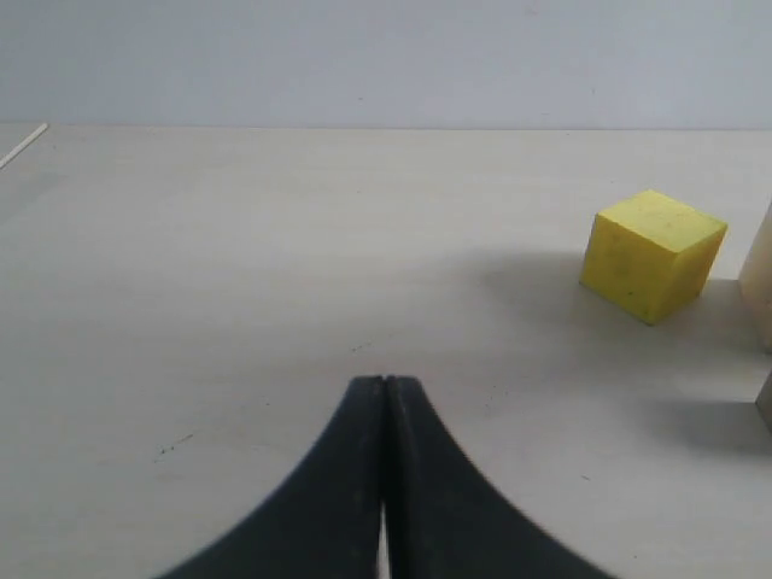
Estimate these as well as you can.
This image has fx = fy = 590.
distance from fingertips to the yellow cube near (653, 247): 31 cm
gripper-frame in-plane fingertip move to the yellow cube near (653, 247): 17 cm right, then 5 cm down
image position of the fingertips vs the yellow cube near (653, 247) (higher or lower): lower
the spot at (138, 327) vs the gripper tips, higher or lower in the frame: higher
